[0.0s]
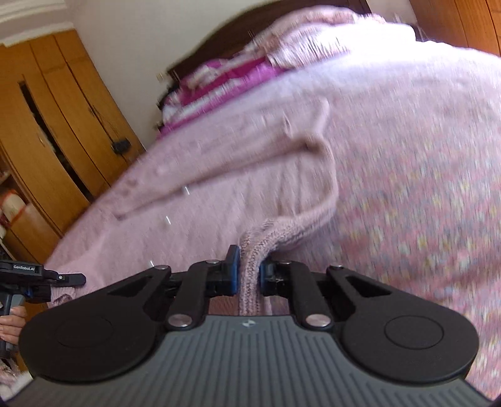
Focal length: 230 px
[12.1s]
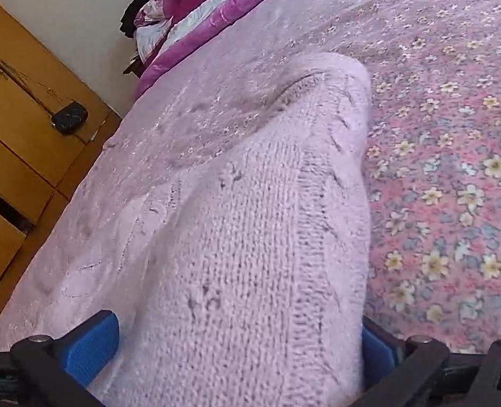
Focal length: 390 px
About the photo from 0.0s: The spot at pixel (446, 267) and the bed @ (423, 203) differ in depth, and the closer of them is the spot at pixel (446, 267).
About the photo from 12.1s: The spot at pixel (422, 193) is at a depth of 166mm.
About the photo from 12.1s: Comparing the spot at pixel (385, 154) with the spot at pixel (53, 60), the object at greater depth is the spot at pixel (53, 60).
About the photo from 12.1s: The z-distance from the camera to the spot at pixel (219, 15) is 1097mm.
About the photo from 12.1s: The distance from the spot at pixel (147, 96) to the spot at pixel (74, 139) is 1449mm.
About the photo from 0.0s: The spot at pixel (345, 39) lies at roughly 1084mm from the camera.
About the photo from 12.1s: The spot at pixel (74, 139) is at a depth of 2395mm.
